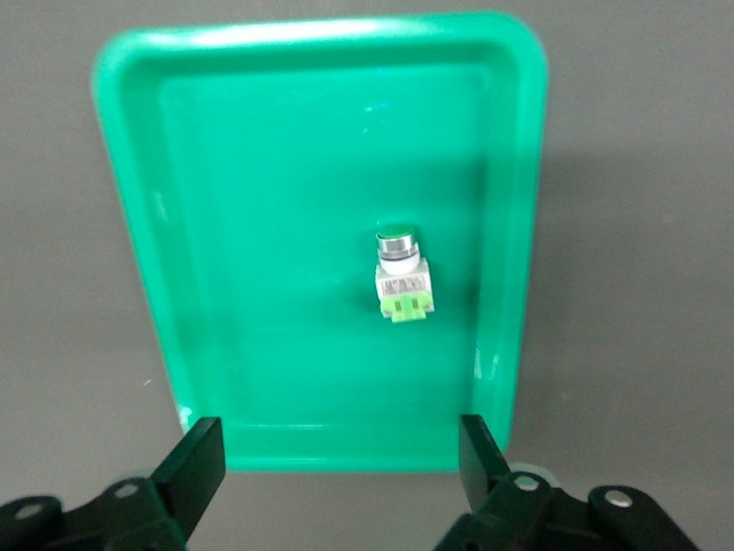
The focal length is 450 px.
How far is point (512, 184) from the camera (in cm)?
27.2
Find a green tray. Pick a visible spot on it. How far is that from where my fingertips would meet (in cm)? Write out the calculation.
Where the fingertips would meet: at (342, 448), depth ≈ 16.4 cm
Green tray: at (268, 144), depth ≈ 29.5 cm
Forward = object depth - fingertip depth = 29.5 - 16.4 = 13.1 cm
Right of the fingertips ≈ -5.7 cm
Down from the fingertips ≈ -15.3 cm
Distance = √(forward² + right² + down²) = √(13.1² + (-5.7)² + (-15.3)²) = 20.9 cm
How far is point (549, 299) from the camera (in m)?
0.333
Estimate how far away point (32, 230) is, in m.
0.326
